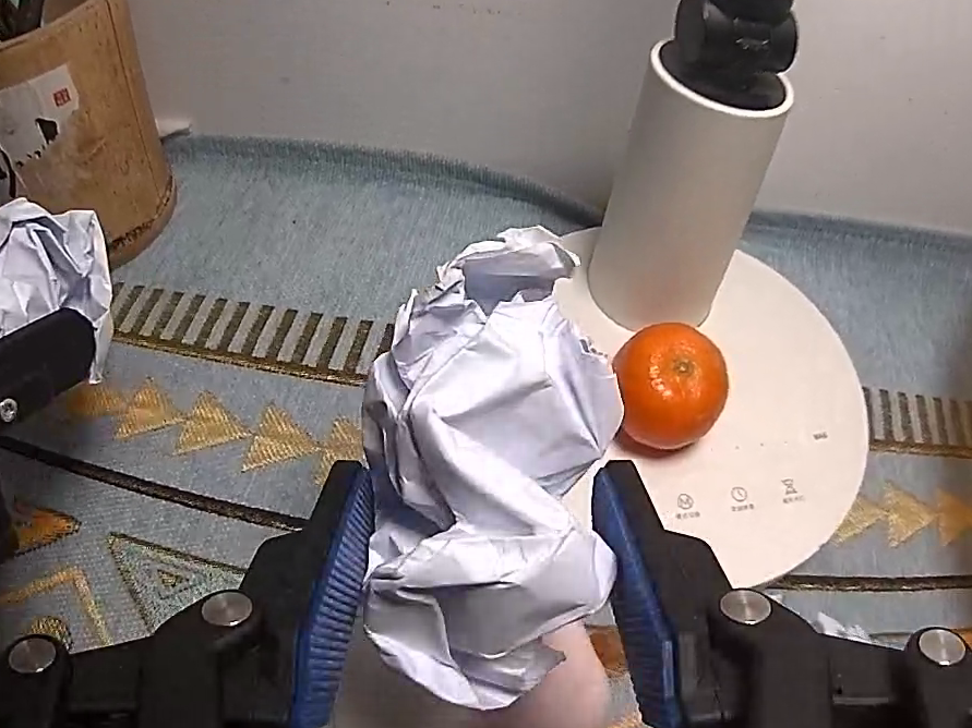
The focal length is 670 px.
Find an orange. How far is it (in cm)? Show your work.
Position in the image: (671, 373)
Endpoints: (663, 323), (681, 447)
Size in the image = sqrt((681 - 663)**2 + (447 - 323)**2) = 125 px
Real size ~ 3.9 cm
Distance from the camera = focal length * real size / size in the image = 670 * 3.9 / 125 = 20.9 cm
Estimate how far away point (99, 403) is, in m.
0.231
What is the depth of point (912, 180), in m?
0.262
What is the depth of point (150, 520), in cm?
20.4
